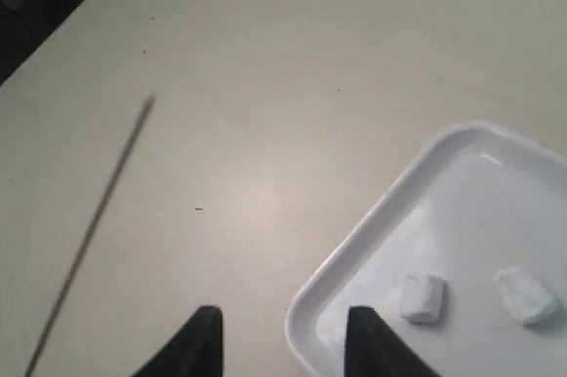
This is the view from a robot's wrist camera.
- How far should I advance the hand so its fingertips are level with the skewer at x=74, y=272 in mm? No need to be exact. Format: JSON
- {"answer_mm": 297}
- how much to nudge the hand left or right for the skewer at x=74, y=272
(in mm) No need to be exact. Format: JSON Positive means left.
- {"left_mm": 191}
